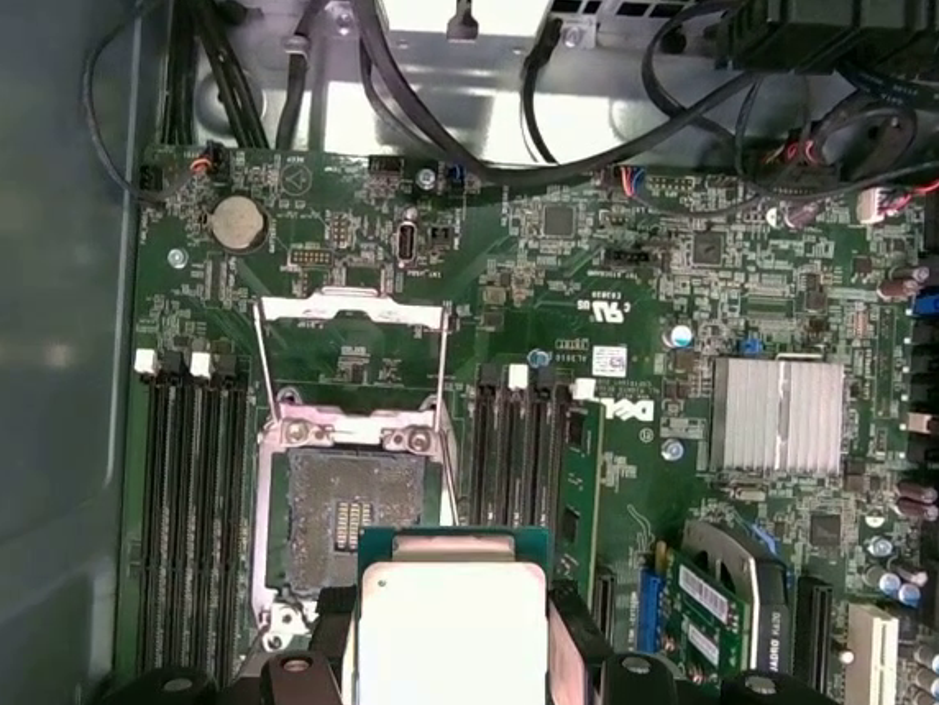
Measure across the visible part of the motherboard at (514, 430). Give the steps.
Physical size ≈ 30.1 cm
Edges: (129, 407), (907, 455)
Size in the image = √((907 - 129)² + (455 - 407)²) = 779 px
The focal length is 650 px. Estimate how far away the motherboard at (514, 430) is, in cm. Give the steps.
Depth = focal length · physical size / size in the image = 650 · 30.1 / 779 = 25.1 cm
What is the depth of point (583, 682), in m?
0.113
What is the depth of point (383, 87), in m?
0.261
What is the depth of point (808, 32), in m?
0.181
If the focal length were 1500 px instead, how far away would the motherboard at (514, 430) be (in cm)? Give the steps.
Depth = focal length · physical size / size in the image = 1500 · 30.1 / 779 = 58.0 cm
